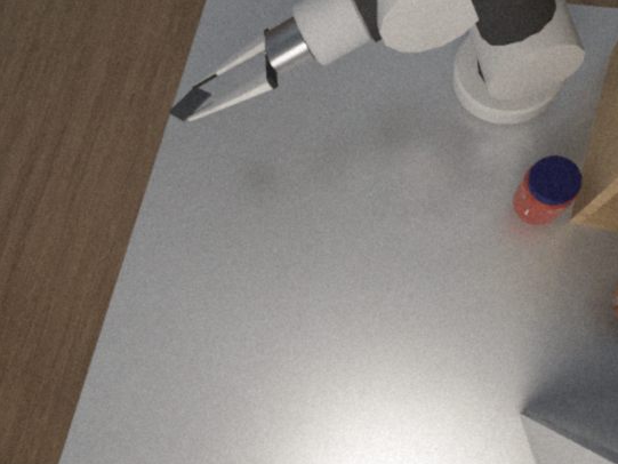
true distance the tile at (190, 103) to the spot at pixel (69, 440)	0.48 m
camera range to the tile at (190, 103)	0.62 m
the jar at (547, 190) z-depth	0.56 m
